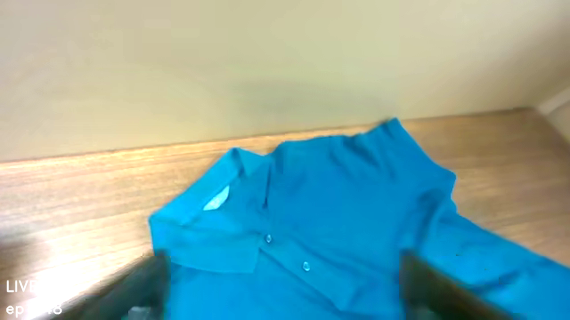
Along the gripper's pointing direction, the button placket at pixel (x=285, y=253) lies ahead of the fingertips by 21.5 centimetres.
